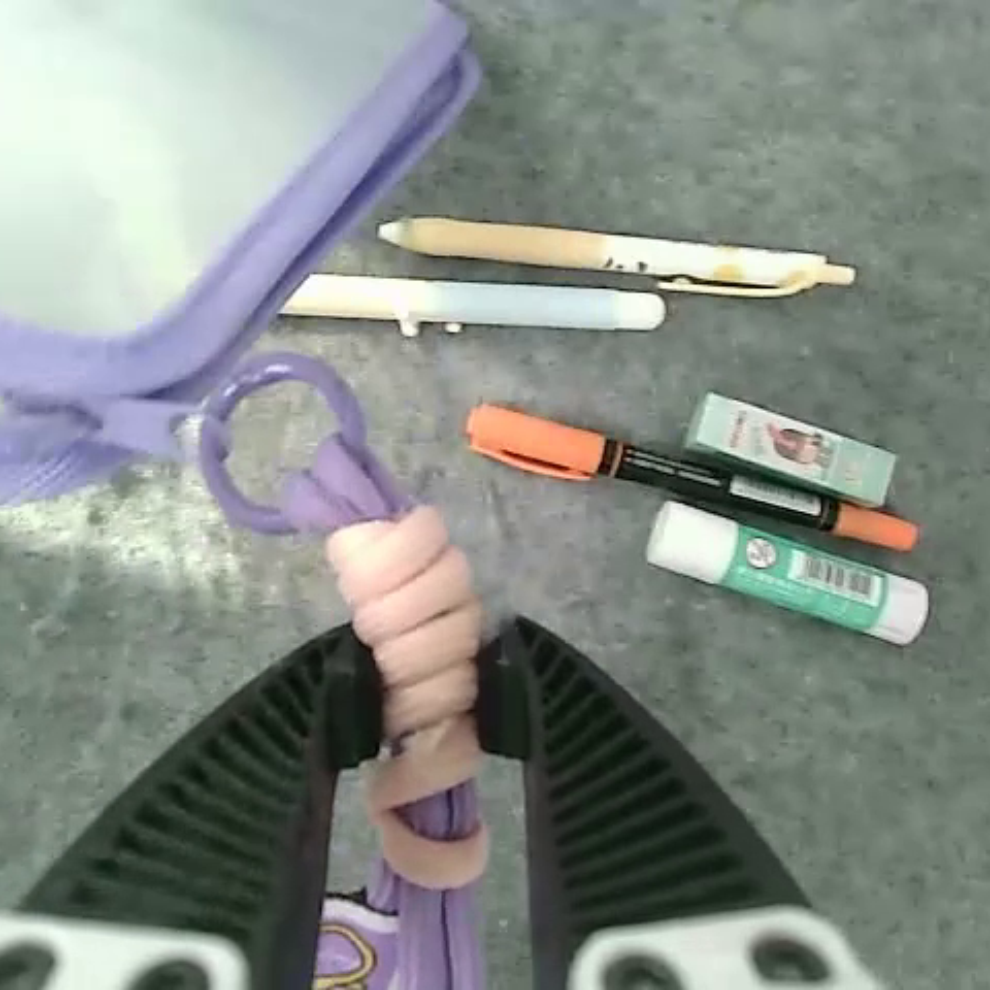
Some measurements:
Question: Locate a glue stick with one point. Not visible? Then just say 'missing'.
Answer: <786, 572>

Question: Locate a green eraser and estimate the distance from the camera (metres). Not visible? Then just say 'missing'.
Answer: <790, 446>, 0.270 m

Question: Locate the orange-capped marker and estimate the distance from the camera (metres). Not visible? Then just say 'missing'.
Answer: <689, 475>, 0.276 m

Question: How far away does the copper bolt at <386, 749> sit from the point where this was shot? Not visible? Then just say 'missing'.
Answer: missing

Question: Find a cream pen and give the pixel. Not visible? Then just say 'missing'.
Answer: <617, 252>

